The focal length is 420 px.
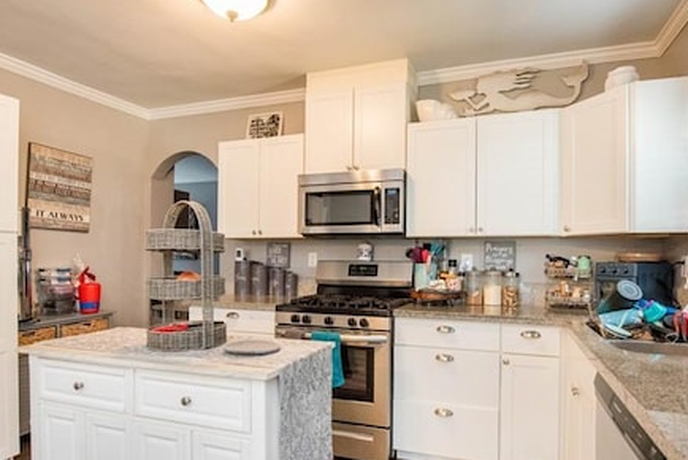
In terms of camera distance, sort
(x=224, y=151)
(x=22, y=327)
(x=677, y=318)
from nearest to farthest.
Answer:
(x=677, y=318) → (x=22, y=327) → (x=224, y=151)

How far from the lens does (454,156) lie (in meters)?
2.77

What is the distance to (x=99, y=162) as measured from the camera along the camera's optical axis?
3808 millimetres

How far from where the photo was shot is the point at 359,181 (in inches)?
115

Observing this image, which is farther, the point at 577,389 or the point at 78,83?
the point at 78,83

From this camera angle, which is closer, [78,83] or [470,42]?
[470,42]

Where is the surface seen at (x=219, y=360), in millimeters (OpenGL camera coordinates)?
(-390, -422, -1371)

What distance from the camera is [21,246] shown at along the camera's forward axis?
3.16 meters

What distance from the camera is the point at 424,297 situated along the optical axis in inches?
109

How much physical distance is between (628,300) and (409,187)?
1478 millimetres

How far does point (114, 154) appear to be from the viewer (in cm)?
395

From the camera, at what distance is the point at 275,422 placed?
1.31 m

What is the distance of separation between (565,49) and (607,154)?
900 millimetres

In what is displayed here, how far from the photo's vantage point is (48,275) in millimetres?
3313

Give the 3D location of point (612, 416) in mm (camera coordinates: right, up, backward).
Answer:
(780, -539, -1136)

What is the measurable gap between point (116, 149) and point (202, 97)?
897 mm

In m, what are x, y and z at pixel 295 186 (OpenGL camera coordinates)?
(-0.34, 0.32, -3.25)

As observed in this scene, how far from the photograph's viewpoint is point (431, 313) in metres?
2.43

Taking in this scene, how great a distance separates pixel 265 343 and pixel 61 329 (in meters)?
2.27

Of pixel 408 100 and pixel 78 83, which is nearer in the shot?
pixel 408 100

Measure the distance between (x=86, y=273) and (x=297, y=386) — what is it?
9.08 ft

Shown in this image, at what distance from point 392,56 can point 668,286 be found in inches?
86.7

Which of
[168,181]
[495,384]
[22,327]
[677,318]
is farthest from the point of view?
[168,181]
